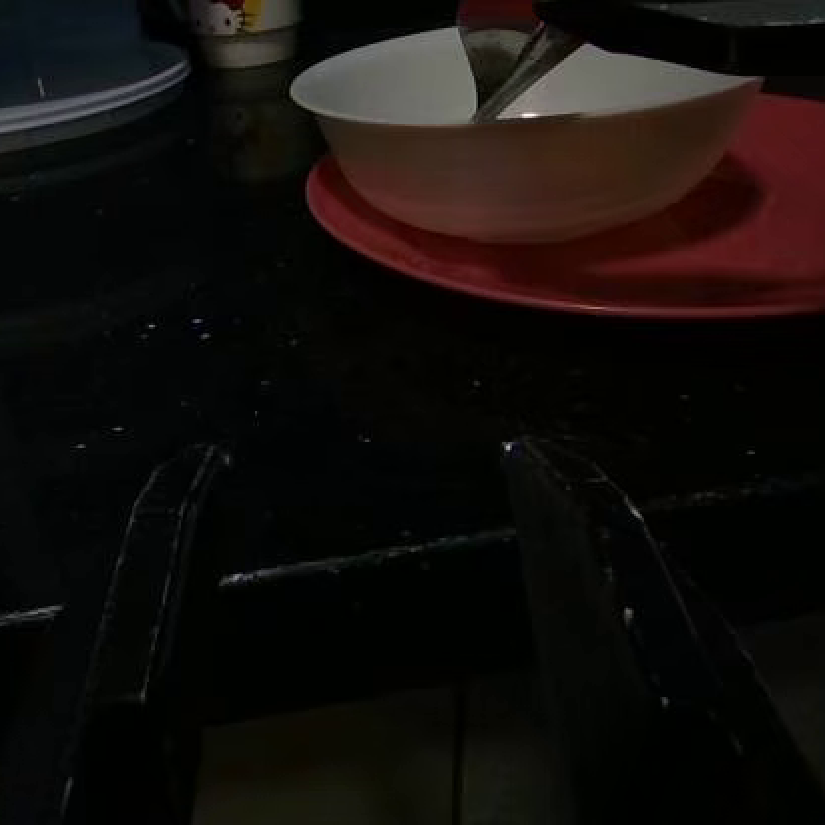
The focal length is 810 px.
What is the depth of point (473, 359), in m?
0.219
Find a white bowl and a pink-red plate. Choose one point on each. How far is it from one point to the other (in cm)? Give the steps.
White bowl: at (608, 142), depth ≈ 20.5 cm
Pink-red plate: at (820, 216), depth ≈ 25.7 cm
Difference across the image ≈ 8.7 cm
Depth difference = 25.7 - 20.5 = 5.2 cm
Total distance = sqrt(difference across the image^2 + depth difference^2) = sqrt(8.7^2 + 5.2^2) = 10.1 cm
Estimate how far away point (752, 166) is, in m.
0.299
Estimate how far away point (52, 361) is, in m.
0.241
